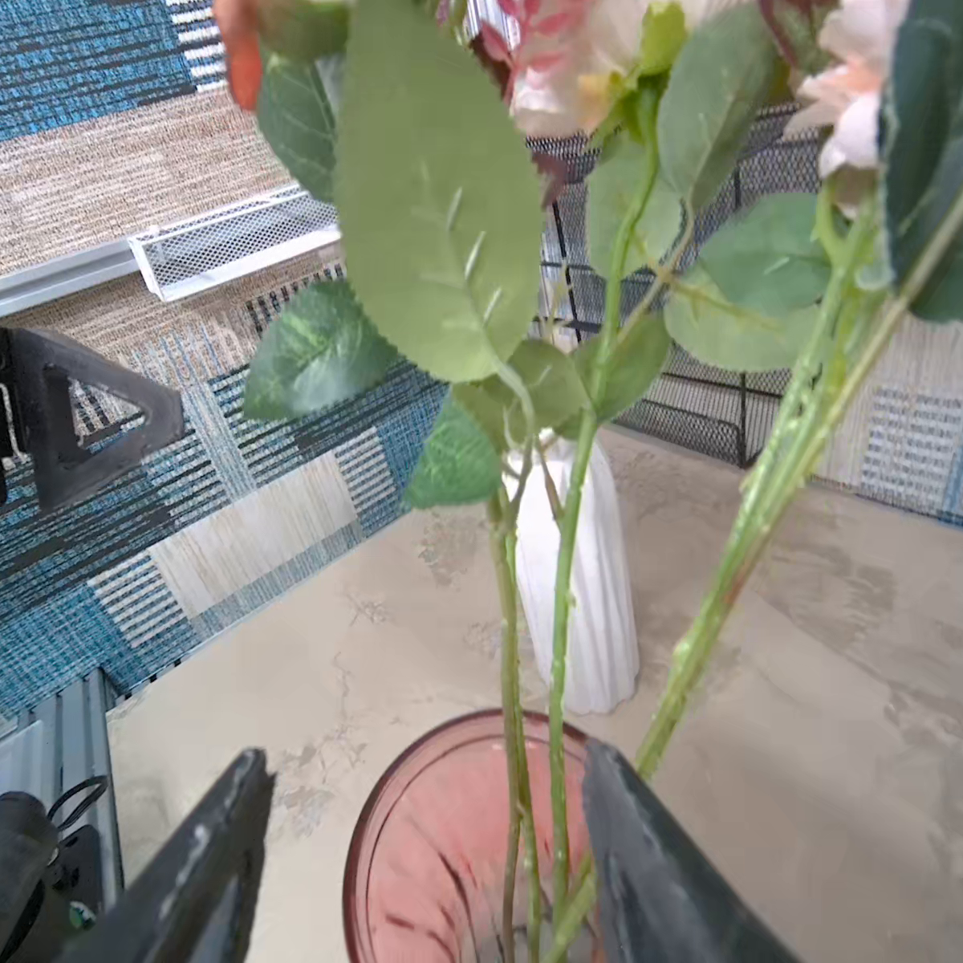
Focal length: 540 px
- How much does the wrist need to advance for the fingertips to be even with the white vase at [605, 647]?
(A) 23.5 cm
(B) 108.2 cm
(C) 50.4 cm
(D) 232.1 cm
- A
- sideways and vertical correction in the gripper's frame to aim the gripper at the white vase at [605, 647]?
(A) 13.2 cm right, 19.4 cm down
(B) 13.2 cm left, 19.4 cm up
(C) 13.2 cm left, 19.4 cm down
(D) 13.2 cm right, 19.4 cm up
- A
